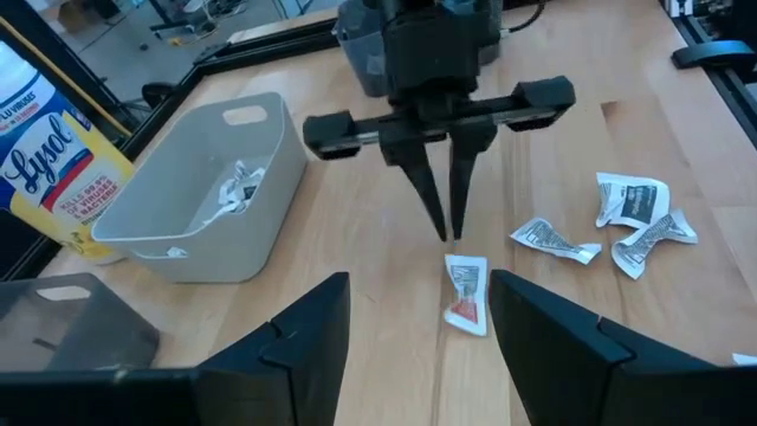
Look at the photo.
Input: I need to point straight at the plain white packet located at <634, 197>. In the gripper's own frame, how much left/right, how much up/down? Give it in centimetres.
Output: The gripper should go 17.7 centimetres right and 2.7 centimetres down.
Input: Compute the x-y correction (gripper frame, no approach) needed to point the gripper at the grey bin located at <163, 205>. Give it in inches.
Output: To line the gripper up with the grey bin located at <163, 205> in its own frame, it should move 9.5 inches left and 2.8 inches down.
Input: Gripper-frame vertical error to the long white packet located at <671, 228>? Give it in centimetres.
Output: The TCP, moving up or down in the end effector's frame to center on the long white packet located at <671, 228>, needs to go 4.1 centimetres down.
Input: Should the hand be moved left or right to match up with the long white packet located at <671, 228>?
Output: Right, that's it.
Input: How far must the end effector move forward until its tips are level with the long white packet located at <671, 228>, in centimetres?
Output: About 14.5 centimetres, forward only.
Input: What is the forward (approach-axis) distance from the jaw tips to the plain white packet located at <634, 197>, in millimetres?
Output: Close to 175 millimetres.
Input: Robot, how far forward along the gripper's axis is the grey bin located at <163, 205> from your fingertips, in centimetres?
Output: Roughly 28.5 centimetres ahead of the tips.
